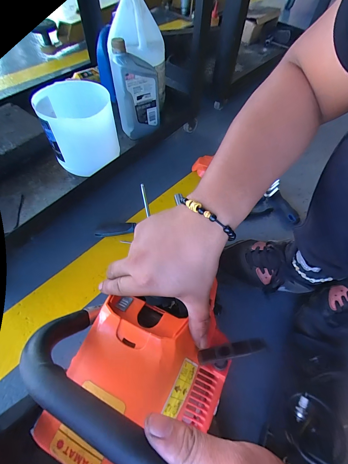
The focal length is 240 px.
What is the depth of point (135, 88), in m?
0.586
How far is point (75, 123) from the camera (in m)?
0.490
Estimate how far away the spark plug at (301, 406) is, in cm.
39.7
